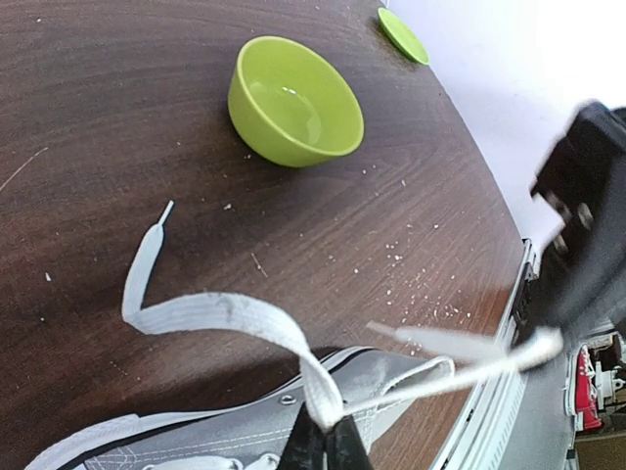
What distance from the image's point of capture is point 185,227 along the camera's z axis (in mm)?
188

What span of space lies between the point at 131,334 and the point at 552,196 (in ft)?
0.710

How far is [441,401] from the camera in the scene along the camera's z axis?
290 millimetres

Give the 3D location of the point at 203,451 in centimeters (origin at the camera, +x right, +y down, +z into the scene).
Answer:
(-4.8, 8.4, 11.0)

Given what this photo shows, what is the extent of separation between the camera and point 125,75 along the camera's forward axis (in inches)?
7.32

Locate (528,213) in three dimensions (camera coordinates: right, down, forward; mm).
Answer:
(483, -73, 664)

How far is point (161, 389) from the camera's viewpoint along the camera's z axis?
0.149 m

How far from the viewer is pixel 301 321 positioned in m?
0.220

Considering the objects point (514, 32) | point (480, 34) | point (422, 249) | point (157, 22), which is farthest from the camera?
point (480, 34)

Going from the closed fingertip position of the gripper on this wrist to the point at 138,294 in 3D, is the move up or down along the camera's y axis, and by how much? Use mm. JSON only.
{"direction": "up", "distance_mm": 27}

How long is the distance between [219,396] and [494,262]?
46.2 cm

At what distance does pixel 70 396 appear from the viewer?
117 millimetres

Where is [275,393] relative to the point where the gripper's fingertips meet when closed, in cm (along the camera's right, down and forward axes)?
(-2.8, 3.3, 8.4)

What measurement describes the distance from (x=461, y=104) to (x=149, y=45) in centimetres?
67.0

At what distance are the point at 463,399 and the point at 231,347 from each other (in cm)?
27.1

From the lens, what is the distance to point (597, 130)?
0.086m

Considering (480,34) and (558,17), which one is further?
(480,34)

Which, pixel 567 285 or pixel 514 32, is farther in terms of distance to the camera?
pixel 514 32

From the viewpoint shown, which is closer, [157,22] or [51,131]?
[51,131]

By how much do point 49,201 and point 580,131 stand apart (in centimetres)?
25.1

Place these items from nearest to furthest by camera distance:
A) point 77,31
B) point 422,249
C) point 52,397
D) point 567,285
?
point 567,285 → point 52,397 → point 77,31 → point 422,249

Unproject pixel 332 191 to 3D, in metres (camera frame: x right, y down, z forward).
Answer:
(0.009, -0.046, 0.282)

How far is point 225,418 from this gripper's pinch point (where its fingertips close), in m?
0.065

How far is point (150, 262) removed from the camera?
6.59 inches

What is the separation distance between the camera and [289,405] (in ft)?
0.466

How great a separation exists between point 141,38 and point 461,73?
0.672m

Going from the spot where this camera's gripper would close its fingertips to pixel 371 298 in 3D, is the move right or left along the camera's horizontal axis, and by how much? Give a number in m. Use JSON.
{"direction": "right", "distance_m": 0.040}
